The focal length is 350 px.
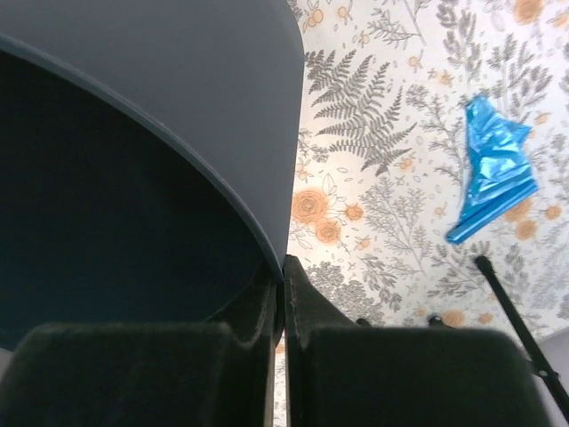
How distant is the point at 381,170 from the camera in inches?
15.73

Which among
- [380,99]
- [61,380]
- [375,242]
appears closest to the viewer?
[61,380]

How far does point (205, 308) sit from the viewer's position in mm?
179

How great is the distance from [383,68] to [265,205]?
1.027ft

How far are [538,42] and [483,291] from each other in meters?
0.312

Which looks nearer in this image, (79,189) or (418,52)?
(79,189)

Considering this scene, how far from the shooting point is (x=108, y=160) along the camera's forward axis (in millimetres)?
182

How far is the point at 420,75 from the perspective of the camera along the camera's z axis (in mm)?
362

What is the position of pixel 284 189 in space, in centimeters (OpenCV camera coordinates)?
(0.0, -1.0, 12.4)

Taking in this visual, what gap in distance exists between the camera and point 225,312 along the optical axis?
8.5 centimetres

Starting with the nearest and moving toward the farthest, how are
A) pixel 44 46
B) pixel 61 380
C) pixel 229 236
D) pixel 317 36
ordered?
pixel 61 380 → pixel 44 46 → pixel 229 236 → pixel 317 36

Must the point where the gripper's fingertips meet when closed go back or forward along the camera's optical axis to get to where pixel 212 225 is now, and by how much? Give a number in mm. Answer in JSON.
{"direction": "forward", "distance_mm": 35}

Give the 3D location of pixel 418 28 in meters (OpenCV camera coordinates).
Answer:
(0.133, -0.188, 0.345)

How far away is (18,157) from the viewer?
0.163 metres

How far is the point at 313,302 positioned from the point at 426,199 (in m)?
0.368

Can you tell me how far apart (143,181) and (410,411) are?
0.607 feet

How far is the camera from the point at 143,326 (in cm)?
3.4

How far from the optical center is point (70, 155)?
0.175 metres

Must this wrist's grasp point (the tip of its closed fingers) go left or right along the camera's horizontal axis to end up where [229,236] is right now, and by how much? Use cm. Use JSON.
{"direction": "left", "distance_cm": 2.7}

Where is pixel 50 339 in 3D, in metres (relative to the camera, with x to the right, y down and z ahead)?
(-0.023, 0.012, 0.033)

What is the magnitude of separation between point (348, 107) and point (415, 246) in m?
0.198

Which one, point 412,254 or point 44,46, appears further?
point 412,254

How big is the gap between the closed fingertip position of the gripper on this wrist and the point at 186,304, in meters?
0.066

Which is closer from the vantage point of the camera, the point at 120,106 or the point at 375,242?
the point at 120,106

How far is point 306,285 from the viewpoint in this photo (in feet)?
0.349

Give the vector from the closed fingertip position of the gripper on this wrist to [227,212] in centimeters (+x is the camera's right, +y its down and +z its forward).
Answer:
(-2.8, -2.2, 3.0)

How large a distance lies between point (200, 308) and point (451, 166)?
34.5 cm
